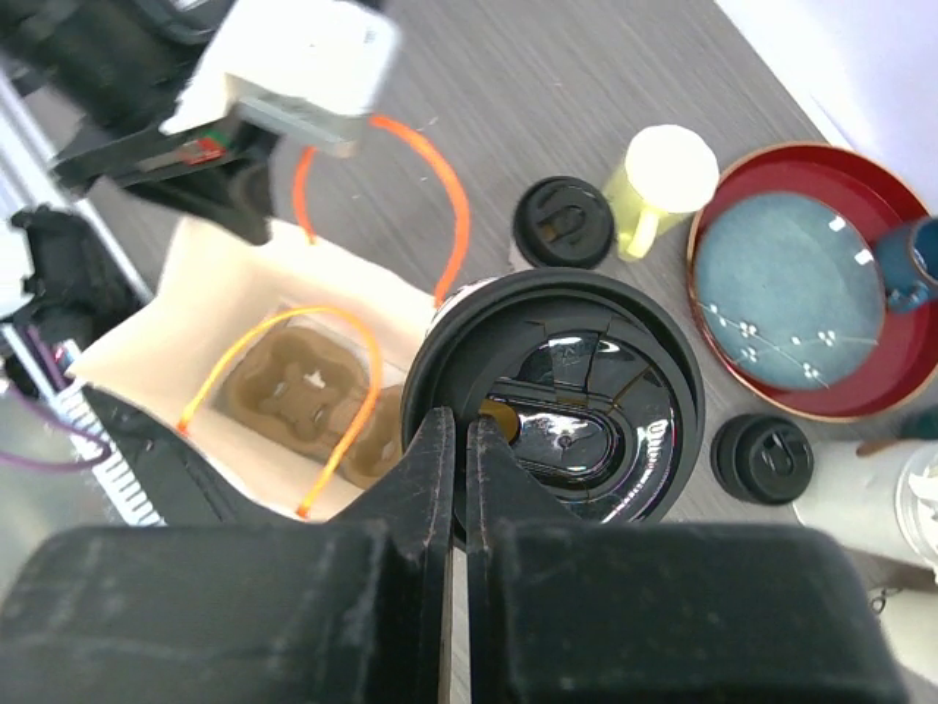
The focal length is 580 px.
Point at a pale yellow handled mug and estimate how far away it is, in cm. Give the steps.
Pixel: (666, 179)
Opposite edges: (625, 155), (680, 220)
Apparent span = sqrt((680 - 625)^2 + (220 - 155)^2) = 85 px
True span ≈ 7.4 cm
Distance = focal length * true span / apparent span = 580 * 7.4 / 85 = 50.5 cm
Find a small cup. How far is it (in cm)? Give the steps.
Pixel: (906, 253)
Opposite edges: (905, 223), (905, 311)
Apparent span = 311 - 223 = 88 px
True span ≈ 9.2 cm
Distance = focal length * true span / apparent span = 580 * 9.2 / 88 = 60.6 cm
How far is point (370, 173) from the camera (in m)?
0.590
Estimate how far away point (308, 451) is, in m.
0.499
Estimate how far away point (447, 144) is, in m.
0.603
